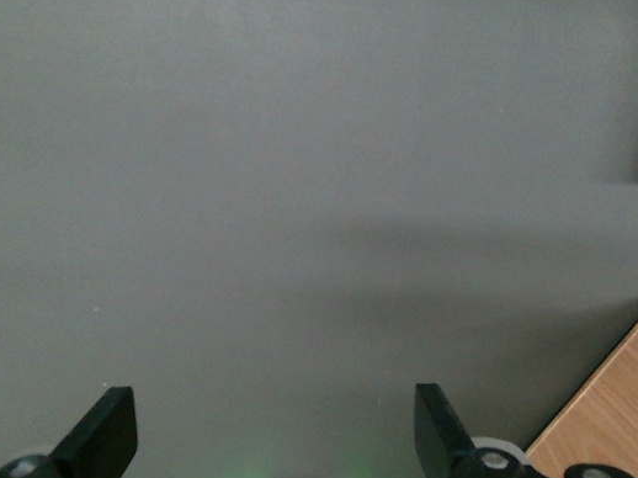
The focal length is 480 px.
Work out how far the point at (313, 198) is from the camera's viewpoint. Roughly is fine.

Roughly 542 millimetres

How far does the camera sit from the point at (211, 53)? Roughly is fine.

Roughly 501 millimetres

Estimate the real-world distance between the point at (324, 232) and the point at (211, 53). Roughly is fine.

Roughly 230 millimetres

What's the distance to the point at (597, 37) from the camera position? Roughly is fine.

Roughly 493 millimetres

